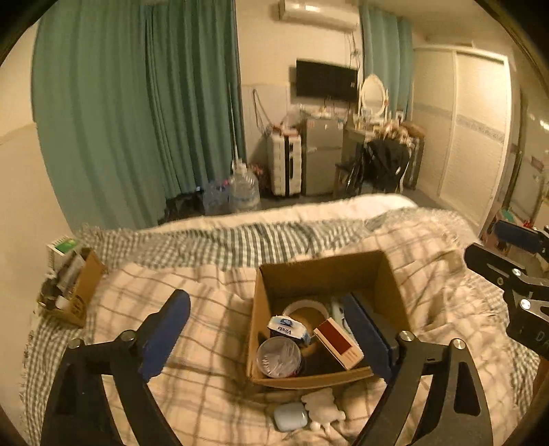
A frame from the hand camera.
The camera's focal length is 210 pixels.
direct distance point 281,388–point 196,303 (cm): 20.9
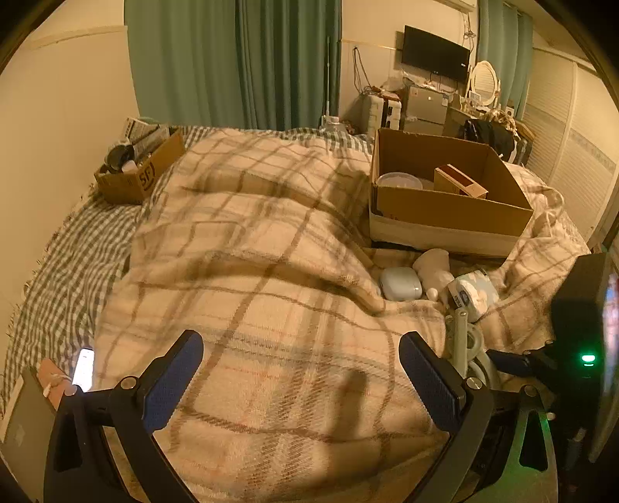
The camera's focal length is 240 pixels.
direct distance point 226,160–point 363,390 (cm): 32.7
